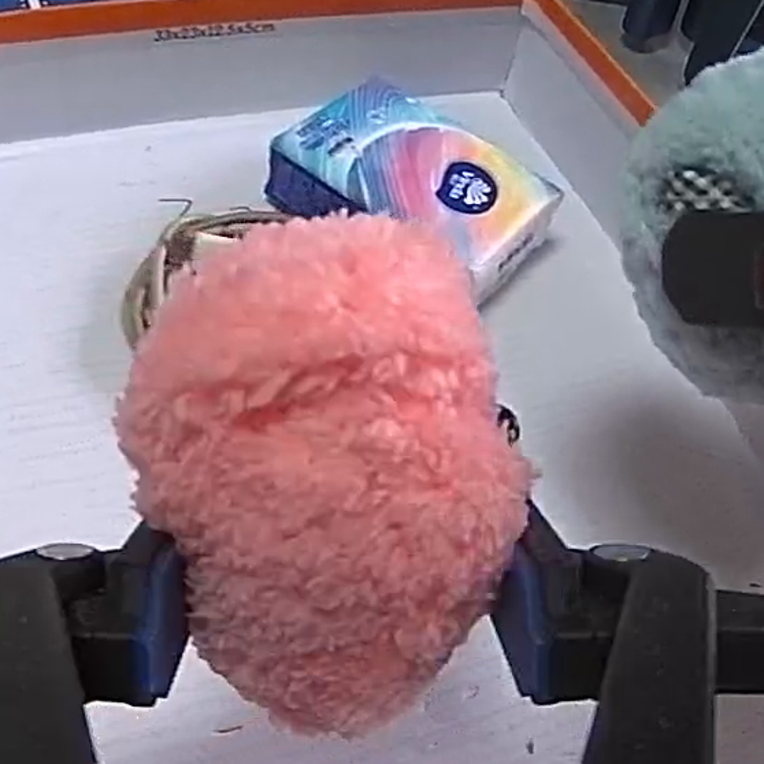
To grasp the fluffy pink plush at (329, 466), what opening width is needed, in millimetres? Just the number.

40

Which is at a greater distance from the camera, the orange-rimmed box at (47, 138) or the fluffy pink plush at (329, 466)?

orange-rimmed box

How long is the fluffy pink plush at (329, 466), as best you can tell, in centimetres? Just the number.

6.0

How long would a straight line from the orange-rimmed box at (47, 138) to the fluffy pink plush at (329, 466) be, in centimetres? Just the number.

24.0

